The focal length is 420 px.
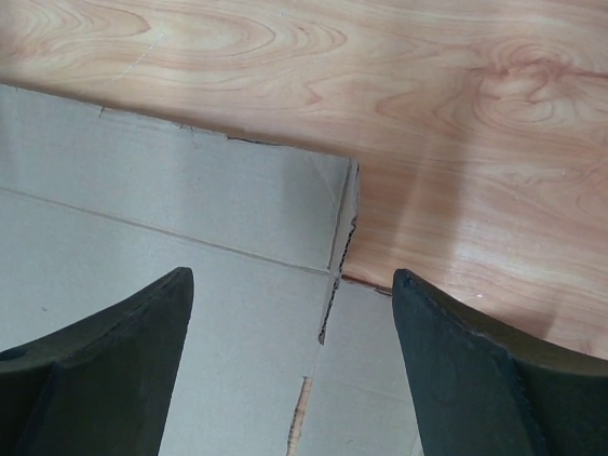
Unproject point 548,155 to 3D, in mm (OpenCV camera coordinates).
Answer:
(103, -31, 177)

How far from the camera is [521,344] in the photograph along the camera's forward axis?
8.3cm

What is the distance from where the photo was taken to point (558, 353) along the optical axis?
78mm

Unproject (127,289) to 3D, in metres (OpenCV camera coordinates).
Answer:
(-0.101, 0.035, 0.237)

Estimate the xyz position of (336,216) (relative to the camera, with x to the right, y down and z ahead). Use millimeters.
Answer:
(15, -5, 202)

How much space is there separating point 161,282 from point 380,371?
0.445 feet

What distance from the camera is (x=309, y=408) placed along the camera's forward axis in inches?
9.17

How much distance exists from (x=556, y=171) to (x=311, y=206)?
0.351ft

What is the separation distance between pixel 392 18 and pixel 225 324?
0.562 ft

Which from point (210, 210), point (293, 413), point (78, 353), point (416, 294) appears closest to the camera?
point (78, 353)

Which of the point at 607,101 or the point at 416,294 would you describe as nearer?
the point at 416,294

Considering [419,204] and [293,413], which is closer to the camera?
[419,204]

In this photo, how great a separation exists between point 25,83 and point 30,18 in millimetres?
33

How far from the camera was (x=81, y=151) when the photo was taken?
0.725 ft

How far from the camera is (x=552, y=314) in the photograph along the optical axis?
19.4cm

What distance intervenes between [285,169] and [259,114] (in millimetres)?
29

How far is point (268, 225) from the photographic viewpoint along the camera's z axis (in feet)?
0.690

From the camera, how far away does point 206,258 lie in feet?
0.729

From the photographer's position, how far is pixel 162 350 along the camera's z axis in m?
0.118

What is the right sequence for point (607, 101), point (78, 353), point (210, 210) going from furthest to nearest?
point (210, 210) → point (607, 101) → point (78, 353)

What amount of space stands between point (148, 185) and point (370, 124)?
11.8 cm

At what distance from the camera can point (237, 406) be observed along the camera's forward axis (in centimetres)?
24.2
